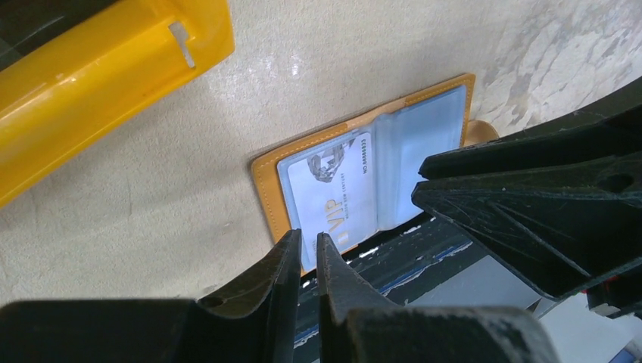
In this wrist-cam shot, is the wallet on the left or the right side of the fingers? right
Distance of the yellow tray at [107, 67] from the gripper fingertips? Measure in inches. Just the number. 3.8
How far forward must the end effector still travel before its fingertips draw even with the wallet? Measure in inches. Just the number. 2.1
